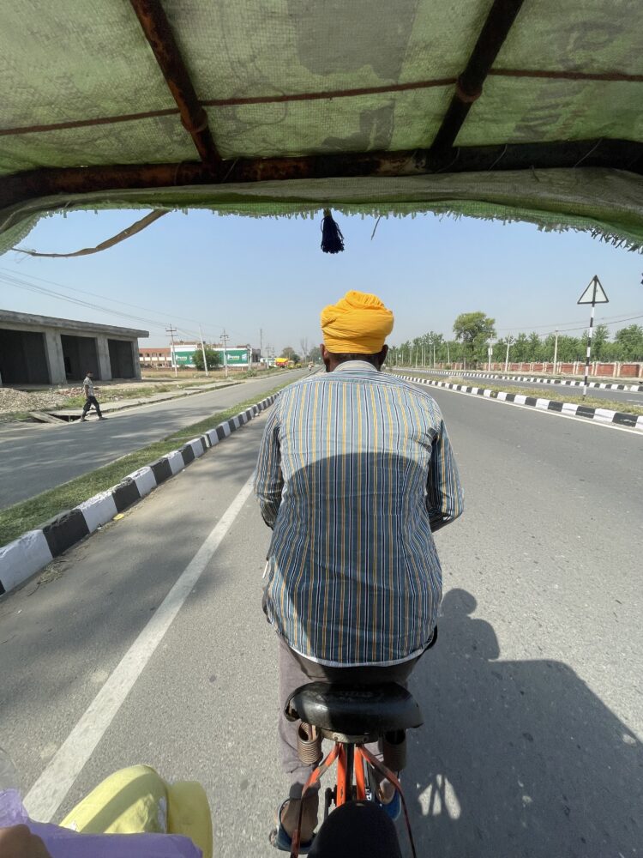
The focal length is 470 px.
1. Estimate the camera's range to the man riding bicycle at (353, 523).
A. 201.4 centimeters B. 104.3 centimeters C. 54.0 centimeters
B.
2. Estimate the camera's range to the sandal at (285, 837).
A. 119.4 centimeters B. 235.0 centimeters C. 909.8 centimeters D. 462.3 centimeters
A.
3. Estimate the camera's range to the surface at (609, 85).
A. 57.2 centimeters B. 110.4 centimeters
B.
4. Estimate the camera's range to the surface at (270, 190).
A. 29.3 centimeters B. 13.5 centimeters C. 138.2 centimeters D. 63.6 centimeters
C.
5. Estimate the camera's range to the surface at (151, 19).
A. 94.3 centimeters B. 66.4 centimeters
A.
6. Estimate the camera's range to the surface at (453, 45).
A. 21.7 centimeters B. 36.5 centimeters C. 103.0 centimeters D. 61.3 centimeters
C.
